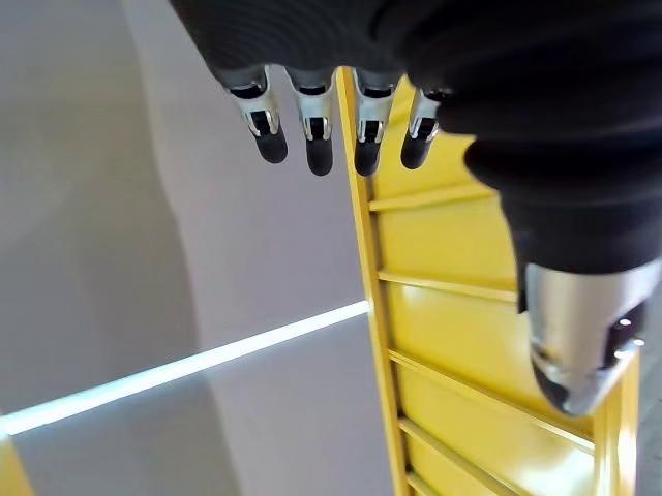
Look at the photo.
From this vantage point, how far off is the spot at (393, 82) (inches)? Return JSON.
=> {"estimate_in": 4.3}
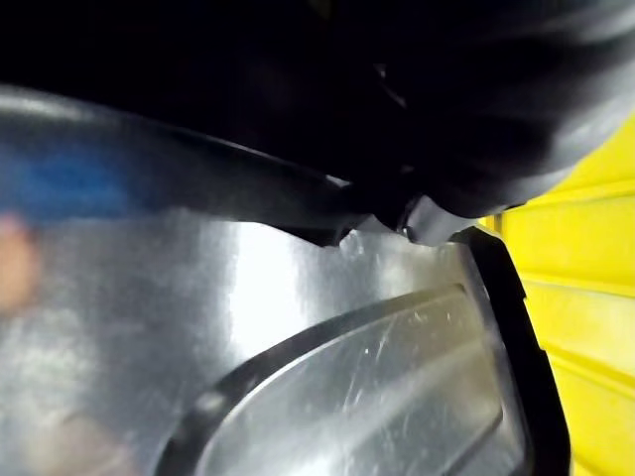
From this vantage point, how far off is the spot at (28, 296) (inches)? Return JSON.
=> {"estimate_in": 2.6}
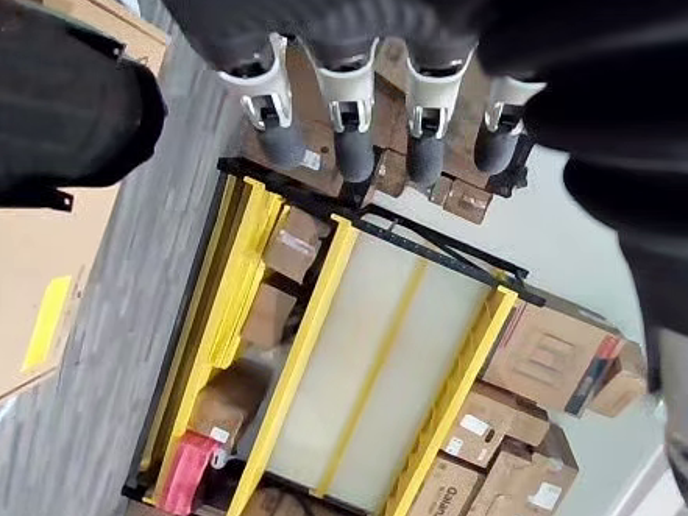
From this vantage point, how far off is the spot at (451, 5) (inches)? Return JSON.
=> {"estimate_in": 2.8}
